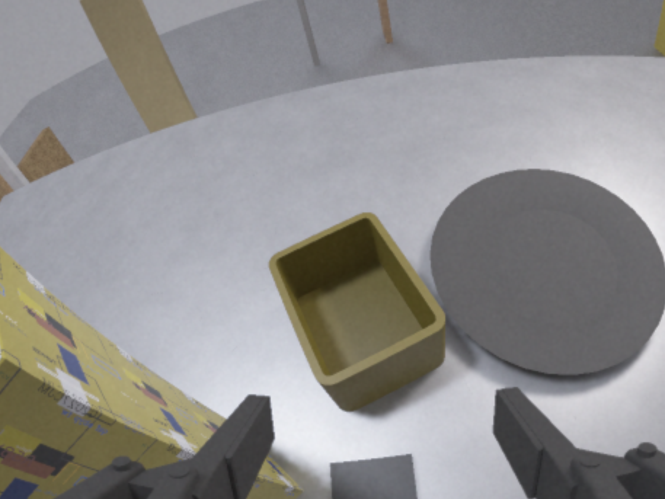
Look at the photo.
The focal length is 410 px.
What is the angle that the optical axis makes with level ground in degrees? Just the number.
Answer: 50
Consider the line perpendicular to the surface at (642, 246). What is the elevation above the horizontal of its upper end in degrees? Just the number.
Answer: 78
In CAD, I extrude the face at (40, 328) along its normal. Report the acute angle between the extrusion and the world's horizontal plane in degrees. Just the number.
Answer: 0
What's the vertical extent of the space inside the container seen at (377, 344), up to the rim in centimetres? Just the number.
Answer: 6.1
